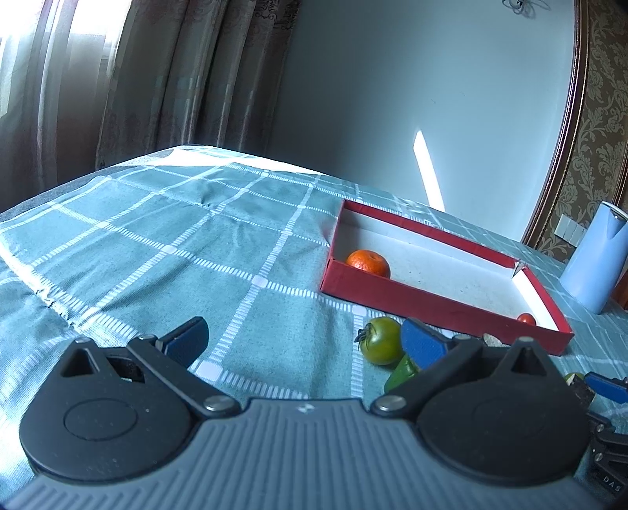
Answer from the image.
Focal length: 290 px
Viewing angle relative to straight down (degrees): 62 deg
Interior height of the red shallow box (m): 0.03 metres
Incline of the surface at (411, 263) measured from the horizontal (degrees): 1 deg
